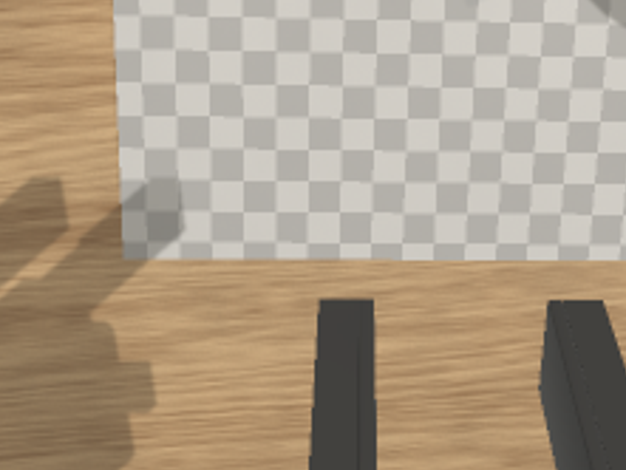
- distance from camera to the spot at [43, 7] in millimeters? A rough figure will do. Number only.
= 334
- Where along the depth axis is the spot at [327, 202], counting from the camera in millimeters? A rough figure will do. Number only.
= 351
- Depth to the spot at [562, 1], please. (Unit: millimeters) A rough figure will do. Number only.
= 334
